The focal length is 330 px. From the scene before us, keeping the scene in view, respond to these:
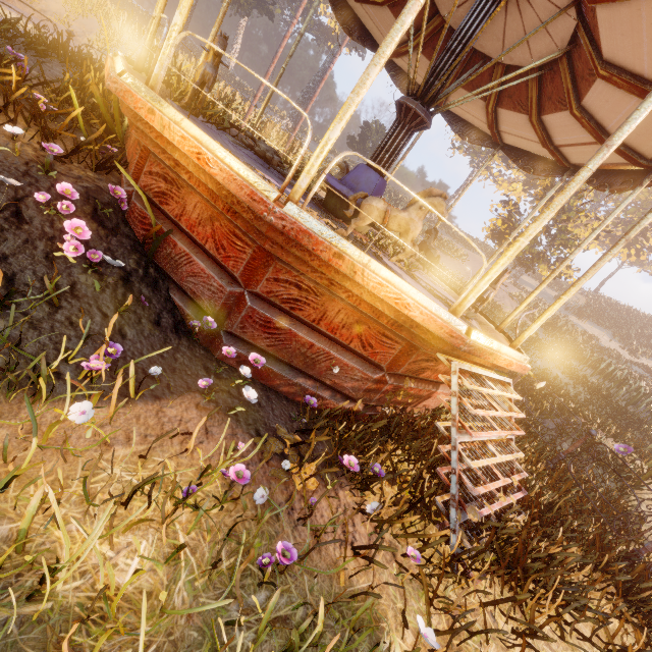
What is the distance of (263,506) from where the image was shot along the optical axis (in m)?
2.40

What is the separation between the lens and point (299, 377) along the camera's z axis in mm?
3719

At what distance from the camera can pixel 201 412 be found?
9.31ft

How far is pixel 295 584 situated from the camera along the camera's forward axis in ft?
6.73

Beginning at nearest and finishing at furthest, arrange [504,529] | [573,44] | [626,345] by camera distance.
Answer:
[504,529]
[573,44]
[626,345]

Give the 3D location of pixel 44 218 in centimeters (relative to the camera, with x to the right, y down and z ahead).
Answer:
(-256, -97, 296)

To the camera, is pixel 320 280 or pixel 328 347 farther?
pixel 328 347

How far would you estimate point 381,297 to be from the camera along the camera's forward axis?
2811mm

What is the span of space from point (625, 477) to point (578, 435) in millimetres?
1241

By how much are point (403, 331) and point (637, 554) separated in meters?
4.86

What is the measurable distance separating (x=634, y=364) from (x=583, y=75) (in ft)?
101

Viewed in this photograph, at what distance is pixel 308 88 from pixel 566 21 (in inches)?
1696

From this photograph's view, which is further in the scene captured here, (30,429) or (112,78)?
(112,78)

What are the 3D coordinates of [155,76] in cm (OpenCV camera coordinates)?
(-162, -237, 310)

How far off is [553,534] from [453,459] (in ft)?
7.29

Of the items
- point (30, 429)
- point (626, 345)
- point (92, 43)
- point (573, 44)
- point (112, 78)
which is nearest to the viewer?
point (30, 429)

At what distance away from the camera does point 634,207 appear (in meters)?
28.4

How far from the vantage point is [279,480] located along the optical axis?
2.72 metres

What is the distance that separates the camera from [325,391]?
3.82 meters

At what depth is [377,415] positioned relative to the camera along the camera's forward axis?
405 centimetres

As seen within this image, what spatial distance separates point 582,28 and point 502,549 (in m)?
6.37

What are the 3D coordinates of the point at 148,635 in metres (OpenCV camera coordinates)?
(-0.79, 1.38, 1.46)

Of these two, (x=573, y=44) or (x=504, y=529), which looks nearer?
(x=504, y=529)
